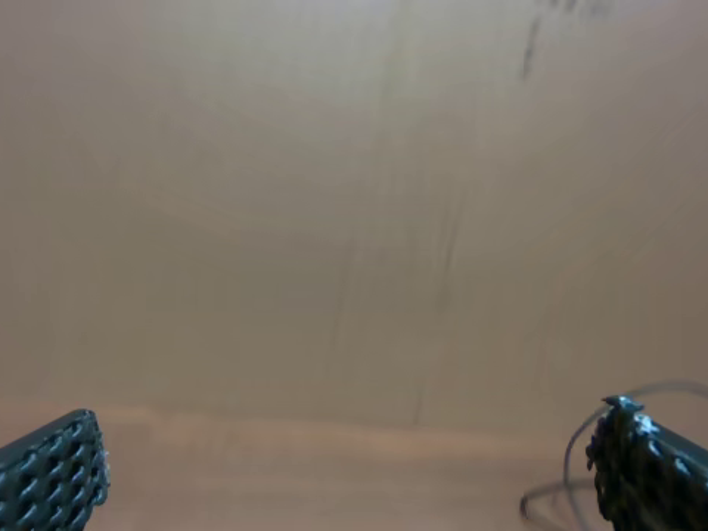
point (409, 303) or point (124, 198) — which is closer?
point (124, 198)

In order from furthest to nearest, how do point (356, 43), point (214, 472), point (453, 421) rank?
point (453, 421), point (356, 43), point (214, 472)

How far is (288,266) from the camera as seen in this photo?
24.83 inches

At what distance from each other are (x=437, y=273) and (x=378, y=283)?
87mm

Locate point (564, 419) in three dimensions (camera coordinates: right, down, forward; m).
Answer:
(0.333, 0.245, 0.770)

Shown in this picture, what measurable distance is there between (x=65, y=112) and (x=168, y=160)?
0.409 ft

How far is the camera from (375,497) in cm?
51.1

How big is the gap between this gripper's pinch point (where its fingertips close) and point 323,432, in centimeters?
56.2

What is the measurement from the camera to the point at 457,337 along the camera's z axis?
705 millimetres

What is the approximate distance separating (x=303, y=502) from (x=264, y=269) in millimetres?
283

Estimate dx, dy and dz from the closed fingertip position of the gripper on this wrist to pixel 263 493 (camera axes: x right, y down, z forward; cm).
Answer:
(-8.8, 19.8, 38.7)

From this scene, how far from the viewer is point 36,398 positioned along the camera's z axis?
57.1 centimetres

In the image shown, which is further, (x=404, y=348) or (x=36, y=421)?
(x=404, y=348)

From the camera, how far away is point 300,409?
66.3 centimetres

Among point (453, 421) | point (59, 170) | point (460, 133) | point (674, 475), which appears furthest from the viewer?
point (453, 421)

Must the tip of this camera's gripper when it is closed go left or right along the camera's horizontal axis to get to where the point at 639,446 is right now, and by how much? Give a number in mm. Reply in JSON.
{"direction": "right", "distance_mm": 54}

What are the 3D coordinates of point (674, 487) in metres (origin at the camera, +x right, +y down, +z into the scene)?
(0.050, 0.034, 0.075)

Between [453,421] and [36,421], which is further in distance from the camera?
[453,421]

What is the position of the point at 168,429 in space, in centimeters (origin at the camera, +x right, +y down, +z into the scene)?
(-22.1, 19.6, 56.3)

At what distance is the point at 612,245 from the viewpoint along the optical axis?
2.438 ft

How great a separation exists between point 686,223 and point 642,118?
0.185 metres

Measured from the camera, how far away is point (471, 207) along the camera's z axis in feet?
2.227

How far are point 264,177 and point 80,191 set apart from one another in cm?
21.9

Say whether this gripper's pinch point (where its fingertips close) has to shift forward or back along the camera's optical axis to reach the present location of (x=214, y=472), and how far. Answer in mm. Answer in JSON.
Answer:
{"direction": "forward", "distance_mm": 404}

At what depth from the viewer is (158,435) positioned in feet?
1.785

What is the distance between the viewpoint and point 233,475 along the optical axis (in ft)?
1.642

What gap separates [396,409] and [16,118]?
23.92 inches
